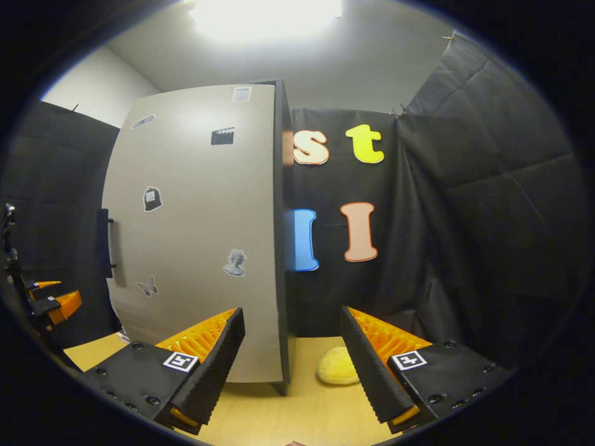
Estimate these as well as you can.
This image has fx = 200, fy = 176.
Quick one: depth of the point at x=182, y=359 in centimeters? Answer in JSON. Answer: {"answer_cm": 5.8}
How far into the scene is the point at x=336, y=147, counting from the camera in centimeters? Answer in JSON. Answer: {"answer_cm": 93.5}
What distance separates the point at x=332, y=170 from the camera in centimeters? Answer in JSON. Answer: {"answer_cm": 91.1}
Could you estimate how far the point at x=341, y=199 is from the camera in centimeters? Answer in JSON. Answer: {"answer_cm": 89.0}
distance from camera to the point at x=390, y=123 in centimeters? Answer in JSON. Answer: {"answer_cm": 95.3}
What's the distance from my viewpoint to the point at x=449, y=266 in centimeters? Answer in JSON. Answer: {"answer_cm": 62.1}
